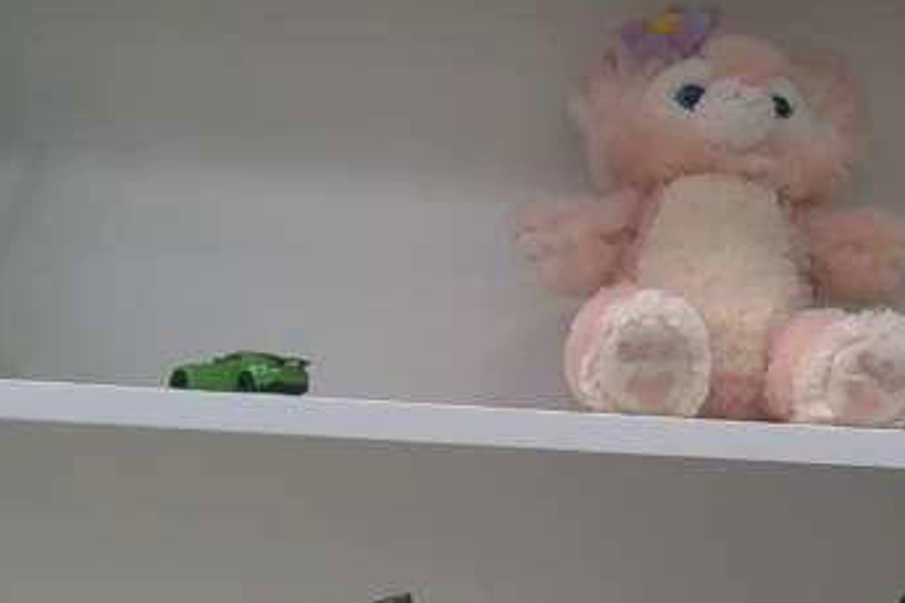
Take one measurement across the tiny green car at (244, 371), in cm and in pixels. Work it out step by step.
Real size ≈ 7.5 cm
Edge pixels: (175, 368), (306, 374)
Apparent size = √((306 − 175)² + (374 − 368)²) = 131 px
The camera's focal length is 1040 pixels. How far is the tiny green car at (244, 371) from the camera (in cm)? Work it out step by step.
Distance = focal length × real size ÷ apparent size = 1040 × 7.5 ÷ 131 = 59.5 cm
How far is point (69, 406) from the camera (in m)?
0.476
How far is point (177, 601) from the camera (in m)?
0.701
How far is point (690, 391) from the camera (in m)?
0.514
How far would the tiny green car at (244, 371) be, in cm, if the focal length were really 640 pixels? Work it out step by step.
Distance = focal length × real size ÷ apparent size = 640 × 7.5 ÷ 131 = 36.6 cm
